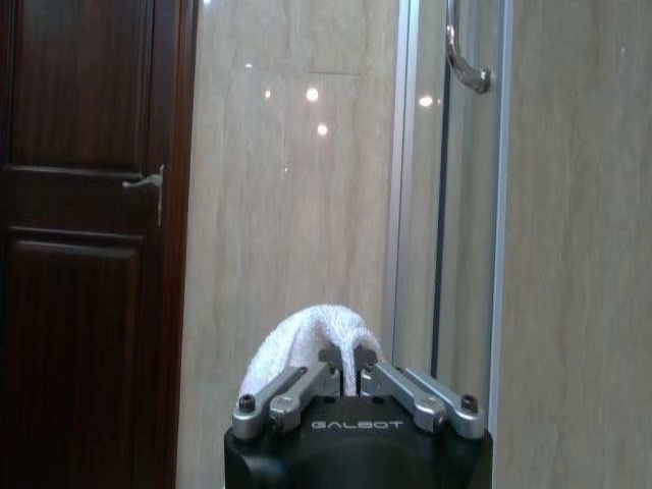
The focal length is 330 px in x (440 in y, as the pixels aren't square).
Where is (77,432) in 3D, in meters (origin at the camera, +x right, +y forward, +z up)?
(-0.756, 0.976, -0.408)

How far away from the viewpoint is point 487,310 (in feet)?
1.107

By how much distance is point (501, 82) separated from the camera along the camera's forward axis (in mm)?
349

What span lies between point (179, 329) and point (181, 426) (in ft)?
0.614

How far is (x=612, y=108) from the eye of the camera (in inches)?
31.33

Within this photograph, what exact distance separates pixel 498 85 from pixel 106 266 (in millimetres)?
1064

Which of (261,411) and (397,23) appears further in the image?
(397,23)

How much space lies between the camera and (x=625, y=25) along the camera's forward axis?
2.614 ft

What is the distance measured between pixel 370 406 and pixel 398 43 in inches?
31.74

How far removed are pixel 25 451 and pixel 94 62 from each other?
900 mm

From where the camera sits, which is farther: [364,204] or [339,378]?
[364,204]

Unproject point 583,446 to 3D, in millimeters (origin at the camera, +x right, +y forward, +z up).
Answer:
(599, 781, -350)

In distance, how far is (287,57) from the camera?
84.4cm

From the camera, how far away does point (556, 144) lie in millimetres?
801

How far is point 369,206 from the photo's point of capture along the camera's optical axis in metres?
0.817

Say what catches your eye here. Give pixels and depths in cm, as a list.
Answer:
- towel [311,341]: 21.3 cm

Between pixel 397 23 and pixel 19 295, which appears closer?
pixel 397 23

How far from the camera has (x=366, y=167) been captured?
2.692 feet
